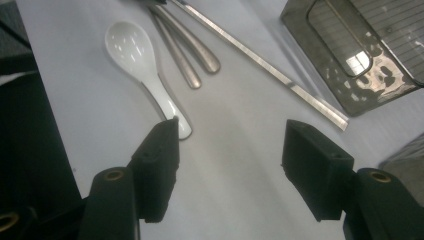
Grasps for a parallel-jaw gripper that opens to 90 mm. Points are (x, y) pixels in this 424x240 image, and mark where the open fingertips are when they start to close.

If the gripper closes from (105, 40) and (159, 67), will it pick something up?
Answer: No

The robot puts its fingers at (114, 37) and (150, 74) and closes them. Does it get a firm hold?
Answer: No

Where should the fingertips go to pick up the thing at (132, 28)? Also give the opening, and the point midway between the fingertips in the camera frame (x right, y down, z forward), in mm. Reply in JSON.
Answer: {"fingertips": [[99, 60], [163, 47]], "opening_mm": 66, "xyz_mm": [-84, -69, 227]}

